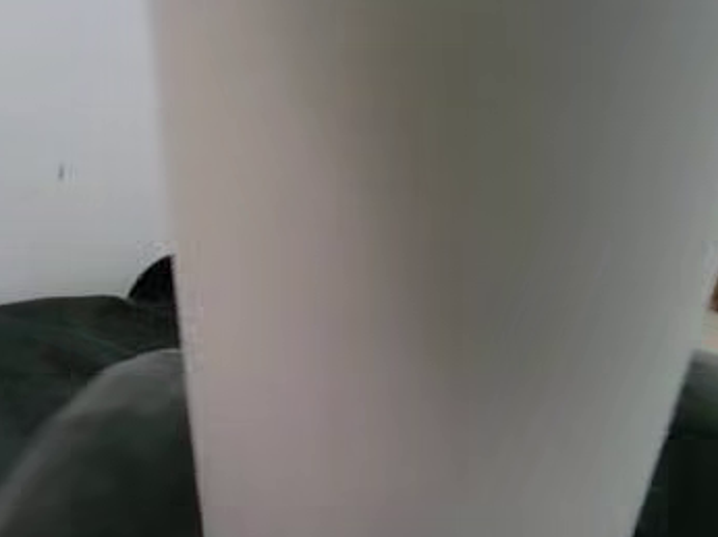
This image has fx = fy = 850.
In this image, the depth of the spot at pixel (235, 27) is roughly 56 millimetres.
distance from the spot at pixel (420, 529) to the spot at pixel (160, 424) is roughly 24 millimetres
The Euclidean distance from the spot at pixel (194, 374) to the spot at pixel (598, 92) measures 33 millimetres.
A straight line from the spot at pixel (183, 494) to the spot at pixel (156, 471) would be 3 millimetres long.
The spot at pixel (156, 471) has a depth from the camera of 64 millimetres.
The spot at pixel (420, 529) has a depth from the camera of 56 millimetres.
The estimated depth of the spot at pixel (160, 424) from the camera is 68 millimetres.
The distance from the camera to the spot at pixel (183, 494) is 63 millimetres.
